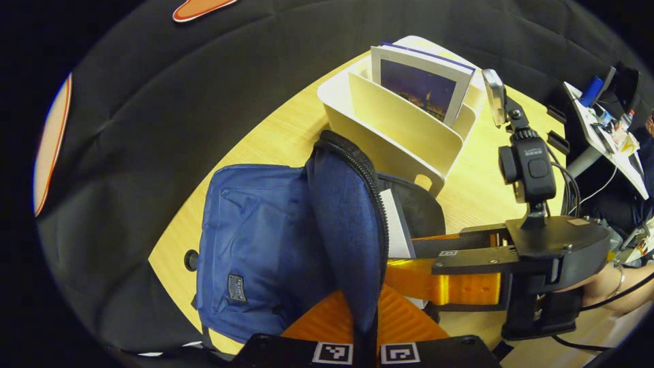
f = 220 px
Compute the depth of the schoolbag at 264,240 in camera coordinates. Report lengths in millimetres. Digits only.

325

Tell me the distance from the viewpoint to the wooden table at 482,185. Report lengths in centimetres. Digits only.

34.9

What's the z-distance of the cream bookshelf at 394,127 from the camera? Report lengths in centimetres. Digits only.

37.6

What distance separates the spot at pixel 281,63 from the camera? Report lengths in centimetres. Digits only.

42.9

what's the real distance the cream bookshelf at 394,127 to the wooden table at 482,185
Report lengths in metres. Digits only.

0.220

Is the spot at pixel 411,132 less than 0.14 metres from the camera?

nope

